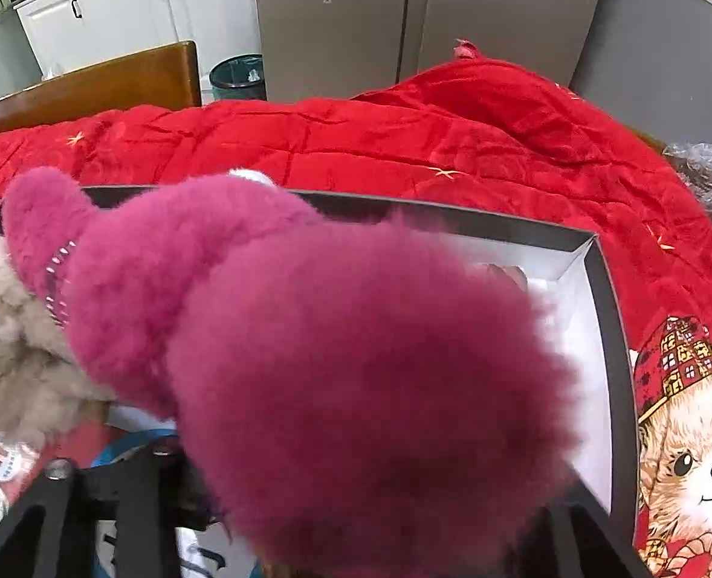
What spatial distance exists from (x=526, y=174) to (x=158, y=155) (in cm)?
23.6

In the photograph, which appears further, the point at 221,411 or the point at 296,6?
the point at 296,6

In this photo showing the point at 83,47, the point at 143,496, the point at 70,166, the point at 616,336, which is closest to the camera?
the point at 143,496

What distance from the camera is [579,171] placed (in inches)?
8.39

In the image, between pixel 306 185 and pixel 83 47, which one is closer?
pixel 306 185

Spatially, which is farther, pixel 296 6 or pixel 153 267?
pixel 296 6

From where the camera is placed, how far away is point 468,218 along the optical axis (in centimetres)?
15.0

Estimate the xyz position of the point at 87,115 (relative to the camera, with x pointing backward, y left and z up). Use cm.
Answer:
(-30.4, 29.7, 19.8)

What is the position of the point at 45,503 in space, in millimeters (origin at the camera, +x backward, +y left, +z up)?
(-48, 64, -48)

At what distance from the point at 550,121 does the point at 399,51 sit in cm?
83.2

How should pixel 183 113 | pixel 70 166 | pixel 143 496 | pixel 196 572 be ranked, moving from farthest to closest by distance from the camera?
1. pixel 183 113
2. pixel 70 166
3. pixel 196 572
4. pixel 143 496

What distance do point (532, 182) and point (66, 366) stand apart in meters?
0.26

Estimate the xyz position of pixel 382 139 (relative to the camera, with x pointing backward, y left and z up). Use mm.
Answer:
(-220, -18, 93)

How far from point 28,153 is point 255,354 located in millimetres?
318

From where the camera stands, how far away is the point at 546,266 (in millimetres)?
160

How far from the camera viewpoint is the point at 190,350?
64mm

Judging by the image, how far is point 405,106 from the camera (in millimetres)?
247

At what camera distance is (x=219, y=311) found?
66 millimetres

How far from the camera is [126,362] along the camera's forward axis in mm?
67

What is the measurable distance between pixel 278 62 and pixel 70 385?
106.3 centimetres

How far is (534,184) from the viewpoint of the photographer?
8.31 inches

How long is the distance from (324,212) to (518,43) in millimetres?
986

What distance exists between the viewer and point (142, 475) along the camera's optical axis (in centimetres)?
6.6
